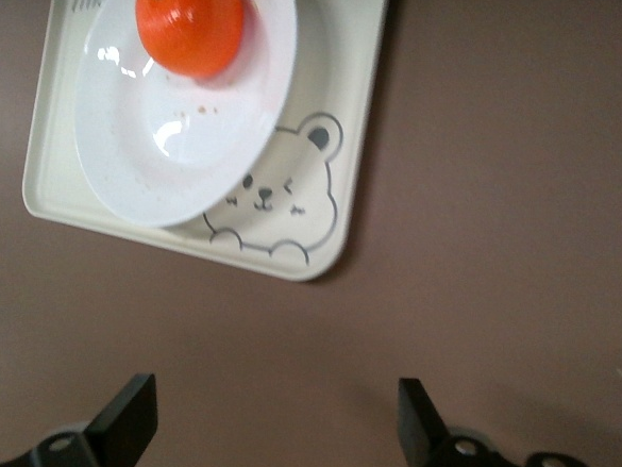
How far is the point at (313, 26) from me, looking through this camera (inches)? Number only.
11.3

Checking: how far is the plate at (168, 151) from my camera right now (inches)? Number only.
13.6

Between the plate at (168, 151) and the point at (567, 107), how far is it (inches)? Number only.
11.2

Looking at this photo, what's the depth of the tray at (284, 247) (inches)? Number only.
11.1

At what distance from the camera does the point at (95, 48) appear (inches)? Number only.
14.5

